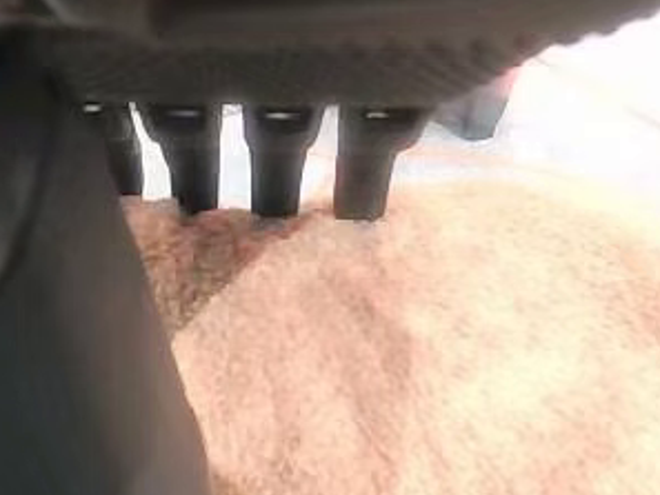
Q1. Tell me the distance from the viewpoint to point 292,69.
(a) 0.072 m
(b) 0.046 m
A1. (a)

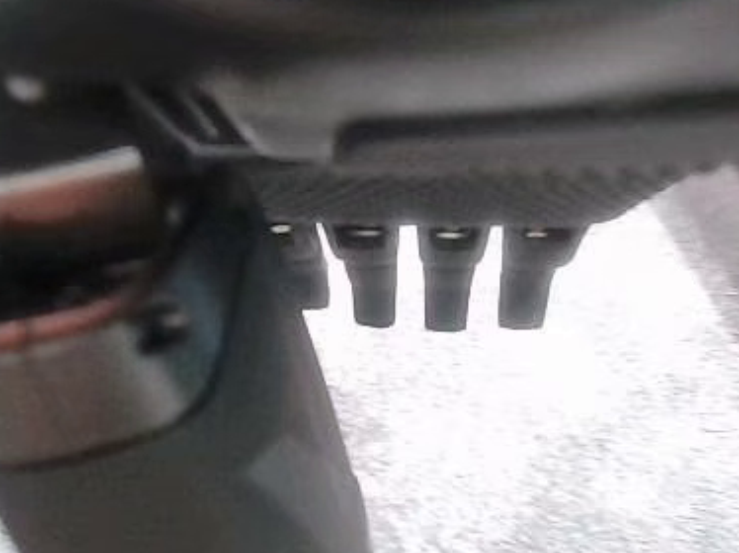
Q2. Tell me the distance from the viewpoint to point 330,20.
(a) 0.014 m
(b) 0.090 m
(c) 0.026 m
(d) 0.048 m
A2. (d)

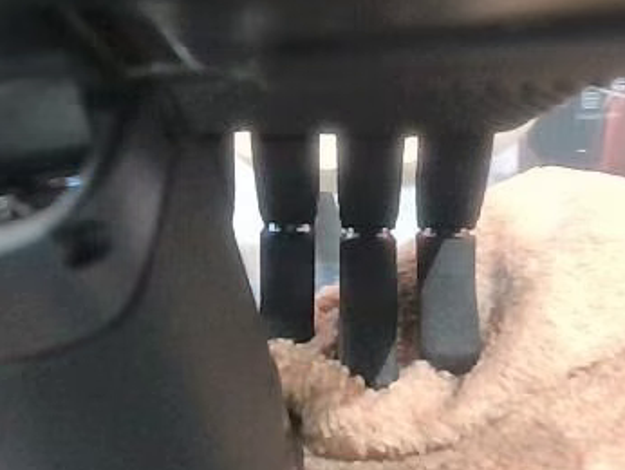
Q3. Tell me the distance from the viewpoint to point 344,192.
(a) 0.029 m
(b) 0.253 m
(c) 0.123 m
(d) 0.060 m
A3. (c)

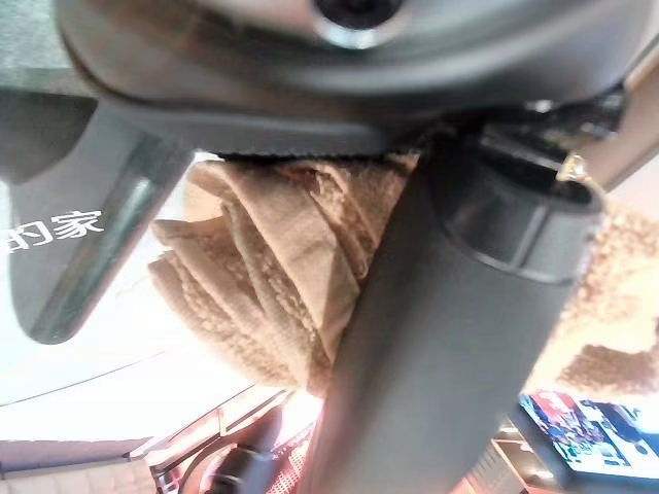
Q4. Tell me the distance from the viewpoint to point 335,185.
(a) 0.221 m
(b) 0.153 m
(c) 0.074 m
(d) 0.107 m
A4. (c)

